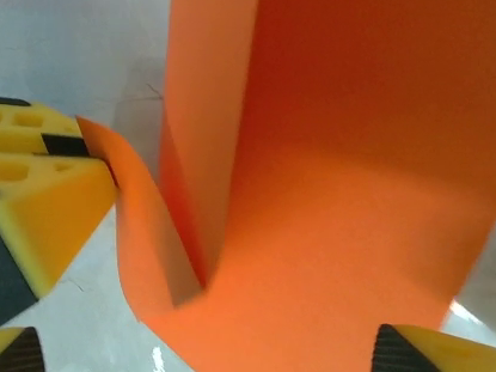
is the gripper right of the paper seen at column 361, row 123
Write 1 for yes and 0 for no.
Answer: 0
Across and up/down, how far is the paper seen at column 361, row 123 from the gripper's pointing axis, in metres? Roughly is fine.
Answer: right 0.03; up 0.04
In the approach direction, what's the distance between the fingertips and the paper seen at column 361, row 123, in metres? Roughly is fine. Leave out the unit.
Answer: 0.03
